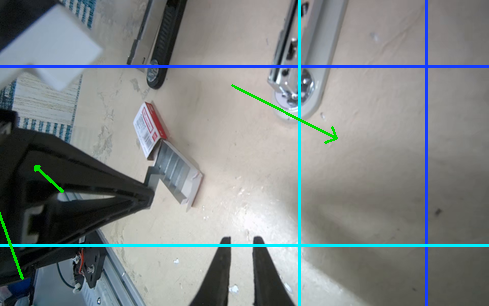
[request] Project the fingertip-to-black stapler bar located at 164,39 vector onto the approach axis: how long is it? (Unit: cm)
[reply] Depth-wise, along the approach, the black stapler bar located at 164,39 lies in front of the fingers by 20.5 centimeters.
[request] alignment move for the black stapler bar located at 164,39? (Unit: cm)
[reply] To center the black stapler bar located at 164,39 on the tool axis, the gripper moves 10.0 centimeters to the left and 10.8 centimeters up.
